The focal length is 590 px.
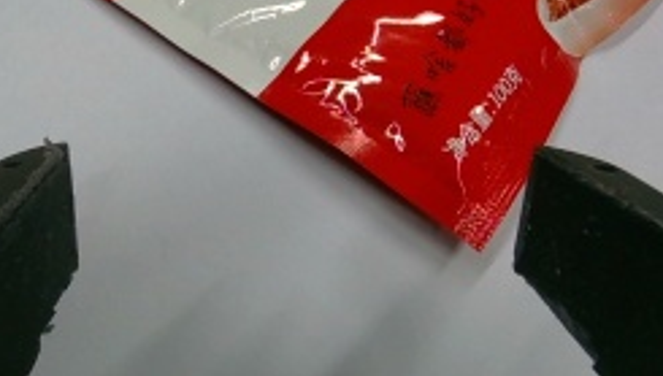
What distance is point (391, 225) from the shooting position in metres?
0.150

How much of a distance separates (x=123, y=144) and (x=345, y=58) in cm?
6.3

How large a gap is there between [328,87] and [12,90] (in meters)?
0.085

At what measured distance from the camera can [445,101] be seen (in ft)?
0.503

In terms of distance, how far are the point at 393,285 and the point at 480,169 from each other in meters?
0.036

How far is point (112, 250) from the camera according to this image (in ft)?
0.430

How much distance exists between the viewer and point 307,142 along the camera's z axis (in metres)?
0.157

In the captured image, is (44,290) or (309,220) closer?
(44,290)

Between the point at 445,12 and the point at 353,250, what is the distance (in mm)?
74

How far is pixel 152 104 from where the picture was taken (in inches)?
6.03

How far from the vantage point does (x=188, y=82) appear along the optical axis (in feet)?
0.523

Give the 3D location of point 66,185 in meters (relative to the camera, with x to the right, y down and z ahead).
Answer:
(-0.042, 0.000, 0.088)

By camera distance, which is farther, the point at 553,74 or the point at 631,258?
the point at 553,74

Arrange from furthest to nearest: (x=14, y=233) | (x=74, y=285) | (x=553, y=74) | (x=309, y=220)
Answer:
(x=553, y=74)
(x=309, y=220)
(x=74, y=285)
(x=14, y=233)

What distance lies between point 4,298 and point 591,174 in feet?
0.263

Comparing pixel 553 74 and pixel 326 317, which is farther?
pixel 553 74

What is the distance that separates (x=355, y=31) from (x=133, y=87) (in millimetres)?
63

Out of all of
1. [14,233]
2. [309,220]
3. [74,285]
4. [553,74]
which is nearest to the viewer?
[14,233]

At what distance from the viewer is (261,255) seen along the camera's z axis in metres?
0.138

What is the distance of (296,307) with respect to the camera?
0.440 ft

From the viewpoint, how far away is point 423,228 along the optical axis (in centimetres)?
15.1

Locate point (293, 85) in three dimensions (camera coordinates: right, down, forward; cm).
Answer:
(-1.0, -2.7, 15.5)

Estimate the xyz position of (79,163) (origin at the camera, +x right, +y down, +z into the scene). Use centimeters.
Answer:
(-6.3, -0.6, 14.0)
